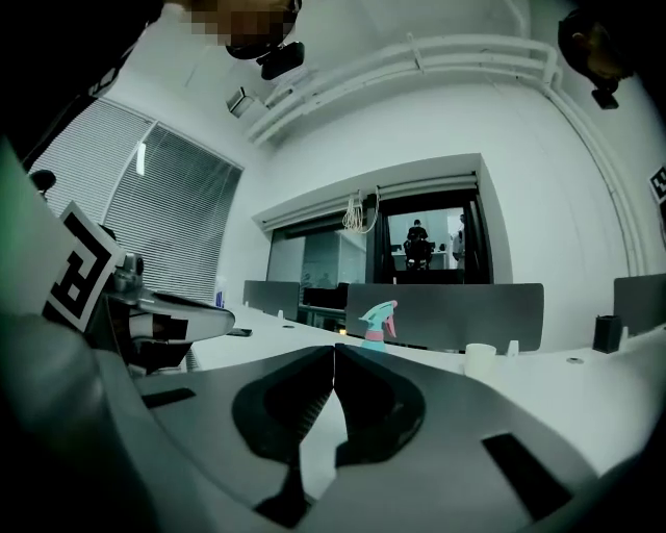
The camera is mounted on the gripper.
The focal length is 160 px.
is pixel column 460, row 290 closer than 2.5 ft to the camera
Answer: yep
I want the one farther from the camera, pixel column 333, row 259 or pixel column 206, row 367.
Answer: pixel column 333, row 259
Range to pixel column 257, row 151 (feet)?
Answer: 5.5
